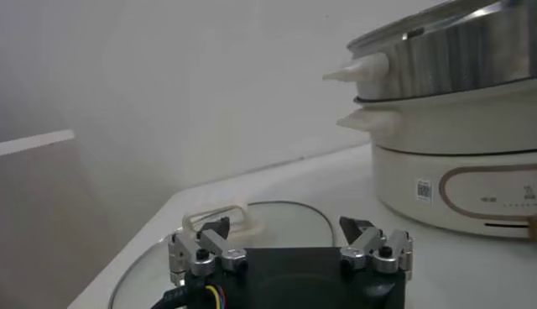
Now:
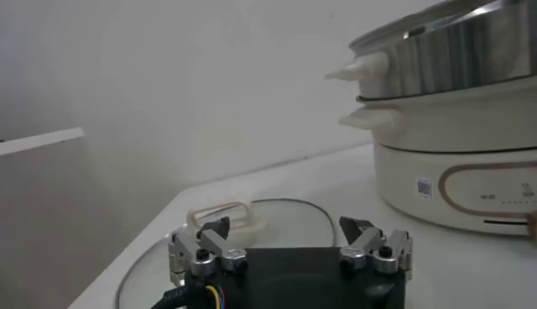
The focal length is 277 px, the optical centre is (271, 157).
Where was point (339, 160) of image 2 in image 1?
[336, 162]
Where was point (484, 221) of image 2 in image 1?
[485, 224]
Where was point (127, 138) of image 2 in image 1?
[121, 141]
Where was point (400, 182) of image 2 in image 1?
[399, 185]
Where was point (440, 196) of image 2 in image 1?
[440, 198]
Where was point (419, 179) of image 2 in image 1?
[418, 181]
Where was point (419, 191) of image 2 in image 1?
[419, 193]
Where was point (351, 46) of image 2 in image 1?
[349, 47]
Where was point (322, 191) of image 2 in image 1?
[320, 193]
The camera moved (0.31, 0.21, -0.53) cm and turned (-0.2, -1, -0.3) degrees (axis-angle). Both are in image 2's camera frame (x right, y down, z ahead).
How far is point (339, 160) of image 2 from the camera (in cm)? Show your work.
Same point in image 1: (336, 162)
Lens distortion: small
Corrected for the turn = (336, 162) rotated by (0.2, 1, 0.3) degrees = (341, 161)
Shift in x = 341 - 339 = 2 px, too small to triangulate
Depth ≈ 63.9 cm
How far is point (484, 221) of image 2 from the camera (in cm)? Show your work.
Same point in image 1: (485, 224)
Lens distortion: small
Corrected for the turn = (485, 224) rotated by (0.2, 1, 0.3) degrees = (492, 225)
Shift in x = 492 - 484 = 8 px, too small to triangulate
Depth ≈ 24.6 cm
